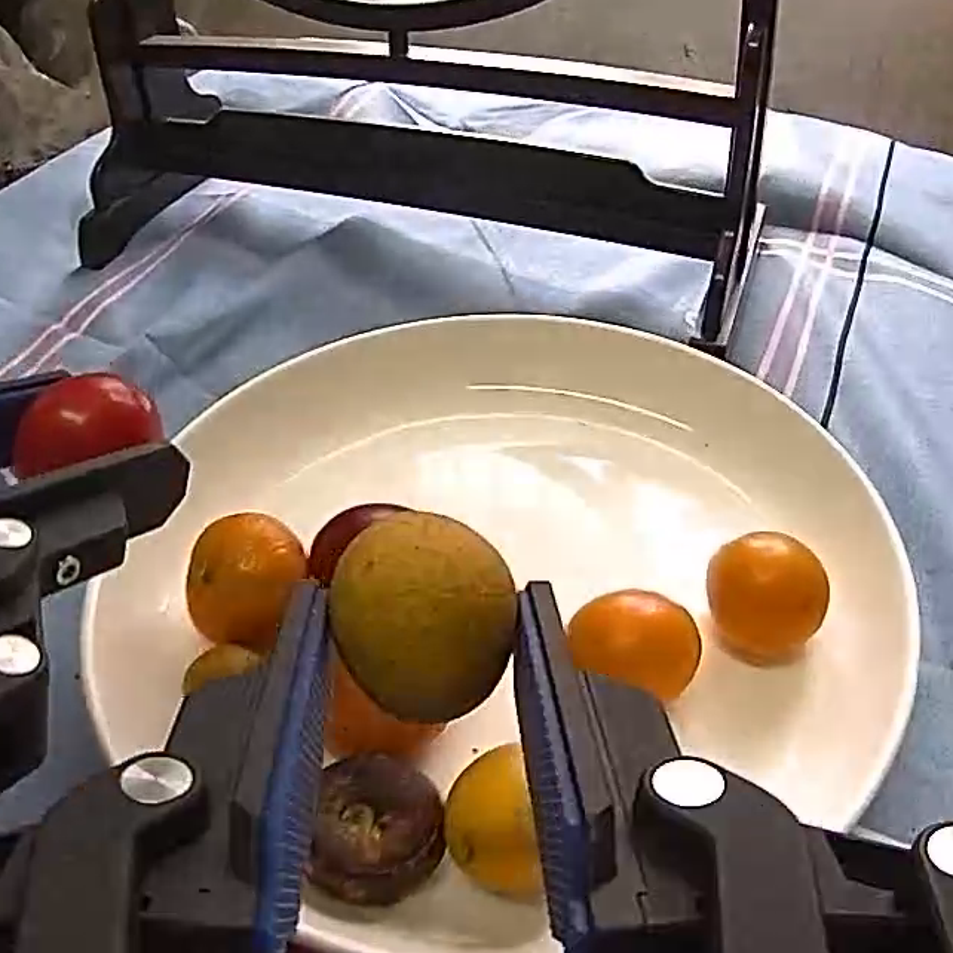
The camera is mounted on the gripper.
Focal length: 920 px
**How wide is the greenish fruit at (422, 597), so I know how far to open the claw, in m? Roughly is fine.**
~0.02 meters

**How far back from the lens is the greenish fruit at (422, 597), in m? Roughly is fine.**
~0.11 meters

